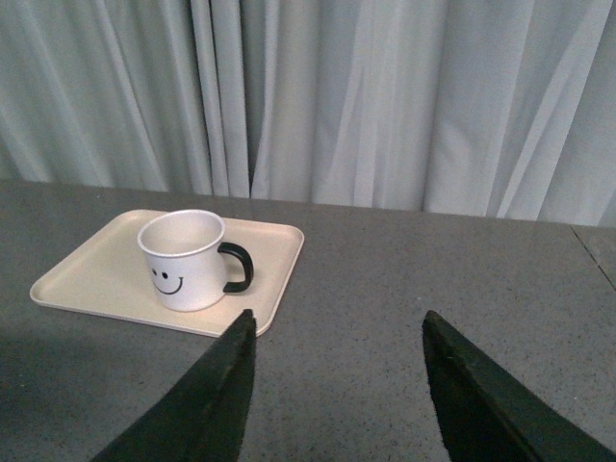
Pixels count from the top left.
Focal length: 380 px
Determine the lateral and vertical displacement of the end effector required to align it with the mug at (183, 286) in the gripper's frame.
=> In gripper coordinates, pointing the fingers straight at the mug at (183, 286) calls for a shift of 14.2 centimeters left and 18.2 centimeters down.
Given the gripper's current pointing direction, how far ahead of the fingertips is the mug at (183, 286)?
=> Along where the gripper points, the separation between its tips and the mug at (183, 286) is 25.1 centimeters.
